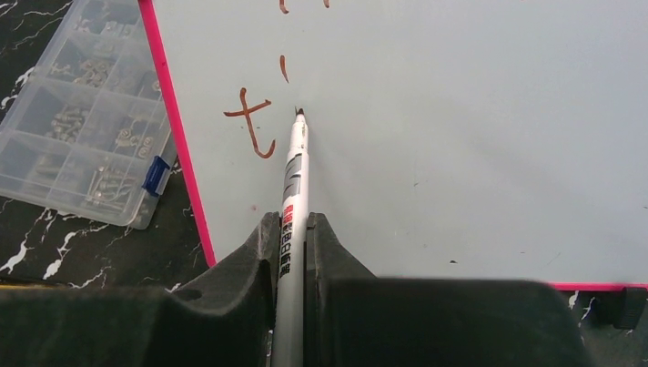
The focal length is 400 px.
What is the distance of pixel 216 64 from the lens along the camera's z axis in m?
0.187

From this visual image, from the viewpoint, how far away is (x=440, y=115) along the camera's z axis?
198mm

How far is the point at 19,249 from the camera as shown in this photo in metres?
0.314

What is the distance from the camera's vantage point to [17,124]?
0.305 m

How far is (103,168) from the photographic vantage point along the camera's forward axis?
293 mm

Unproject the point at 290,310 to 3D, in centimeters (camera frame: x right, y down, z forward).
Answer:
(-0.9, 3.3, 10.2)

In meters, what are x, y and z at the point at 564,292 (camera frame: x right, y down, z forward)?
(0.171, 0.078, 0.283)

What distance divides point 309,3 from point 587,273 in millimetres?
240

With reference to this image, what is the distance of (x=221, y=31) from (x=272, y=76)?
31mm

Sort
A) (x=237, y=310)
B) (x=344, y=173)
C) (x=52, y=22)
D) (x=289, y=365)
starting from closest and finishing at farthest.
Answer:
(x=237, y=310), (x=289, y=365), (x=344, y=173), (x=52, y=22)

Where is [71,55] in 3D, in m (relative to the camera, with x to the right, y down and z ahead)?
(-0.218, -0.111, 0.331)

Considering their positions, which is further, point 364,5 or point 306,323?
point 364,5

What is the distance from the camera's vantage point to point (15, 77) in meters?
0.373

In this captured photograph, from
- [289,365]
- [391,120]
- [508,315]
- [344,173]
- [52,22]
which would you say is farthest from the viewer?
[52,22]

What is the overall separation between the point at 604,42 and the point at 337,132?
0.127 meters

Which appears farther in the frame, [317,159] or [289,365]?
[317,159]

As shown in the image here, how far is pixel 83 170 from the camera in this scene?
0.961 feet

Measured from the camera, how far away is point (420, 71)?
18.6 centimetres

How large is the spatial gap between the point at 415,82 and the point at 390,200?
72 millimetres

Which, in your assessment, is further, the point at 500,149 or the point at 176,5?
the point at 500,149

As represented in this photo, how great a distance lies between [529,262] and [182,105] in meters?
0.230

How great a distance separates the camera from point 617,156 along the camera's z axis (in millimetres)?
207

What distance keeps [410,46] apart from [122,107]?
242 mm
